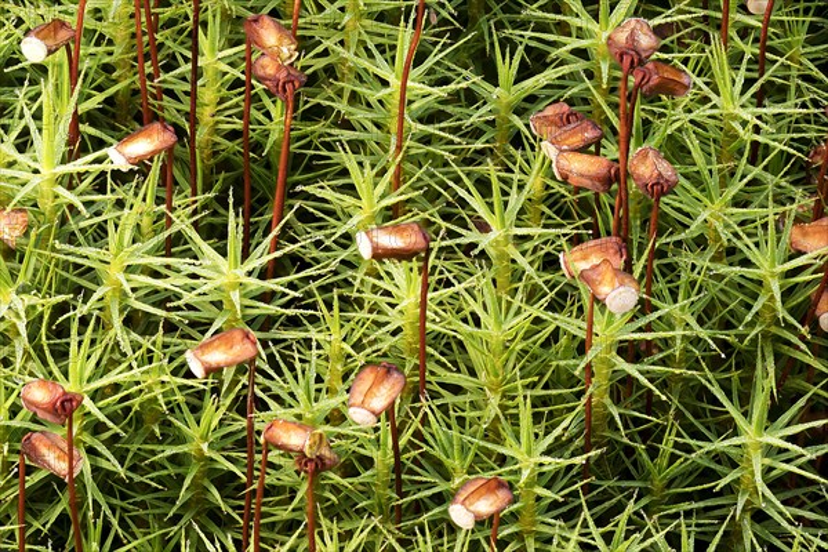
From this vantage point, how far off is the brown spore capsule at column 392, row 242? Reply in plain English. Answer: From the lens, the brown spore capsule at column 392, row 242 is about 5.9 inches away.
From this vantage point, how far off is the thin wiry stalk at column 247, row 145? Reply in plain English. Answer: The thin wiry stalk at column 247, row 145 has a depth from the camera of 6.5 inches.
